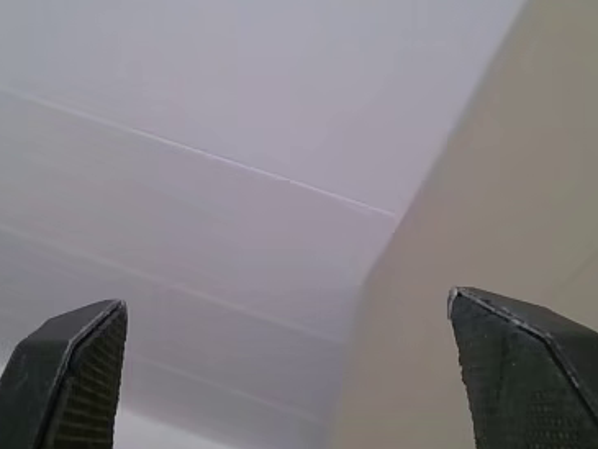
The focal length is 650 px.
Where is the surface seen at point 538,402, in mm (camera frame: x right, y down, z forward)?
(28, 21, 78)

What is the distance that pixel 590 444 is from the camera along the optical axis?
0.068 meters

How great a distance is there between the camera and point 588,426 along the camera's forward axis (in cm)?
6.8

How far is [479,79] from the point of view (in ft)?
2.325

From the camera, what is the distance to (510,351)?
0.282 feet

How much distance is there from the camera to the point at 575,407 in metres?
0.070

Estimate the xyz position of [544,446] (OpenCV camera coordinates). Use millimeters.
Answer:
(28, 26, 76)

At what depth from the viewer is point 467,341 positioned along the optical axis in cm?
10.1

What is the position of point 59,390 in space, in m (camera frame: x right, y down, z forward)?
(-0.026, 0.018, 0.068)

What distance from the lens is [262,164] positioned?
889mm

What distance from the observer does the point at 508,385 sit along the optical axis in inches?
3.38

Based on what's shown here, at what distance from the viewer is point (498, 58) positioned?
0.645 metres
